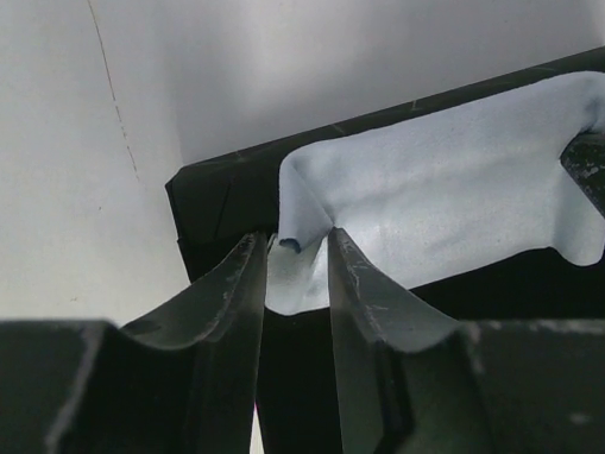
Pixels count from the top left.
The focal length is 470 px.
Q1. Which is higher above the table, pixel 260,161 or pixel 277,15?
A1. pixel 260,161

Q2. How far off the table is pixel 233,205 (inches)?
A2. 1.0 in

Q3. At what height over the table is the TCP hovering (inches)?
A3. 0.9 in

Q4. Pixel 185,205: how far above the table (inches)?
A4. 1.0 in

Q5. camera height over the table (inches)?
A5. 6.5 in

